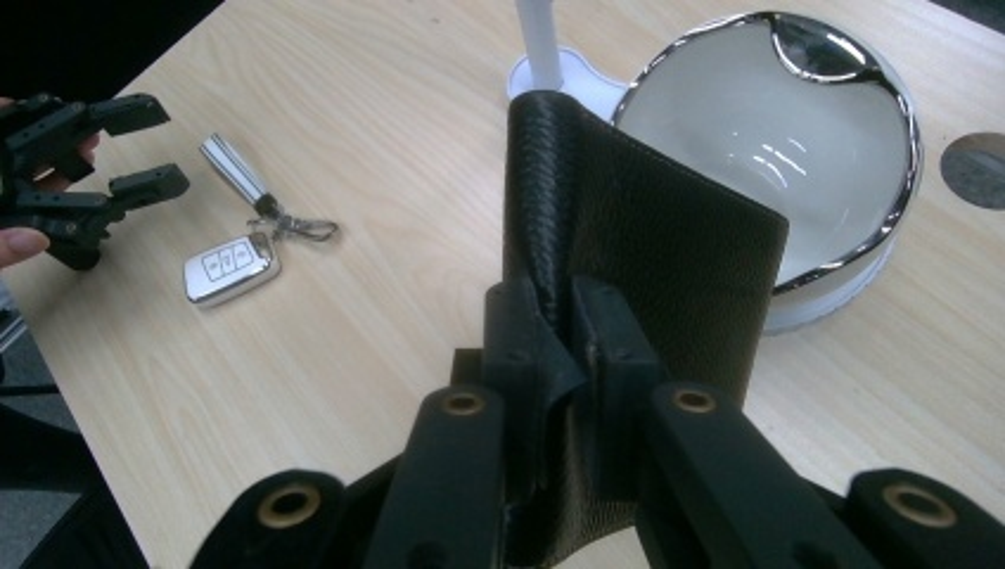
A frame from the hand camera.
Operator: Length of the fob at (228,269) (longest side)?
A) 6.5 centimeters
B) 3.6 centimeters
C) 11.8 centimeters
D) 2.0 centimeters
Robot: A) 6.5 centimeters
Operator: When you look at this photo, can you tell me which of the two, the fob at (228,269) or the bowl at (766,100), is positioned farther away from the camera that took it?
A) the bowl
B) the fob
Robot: B) the fob
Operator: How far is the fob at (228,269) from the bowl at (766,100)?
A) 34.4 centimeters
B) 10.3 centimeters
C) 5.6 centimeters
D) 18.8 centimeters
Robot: A) 34.4 centimeters
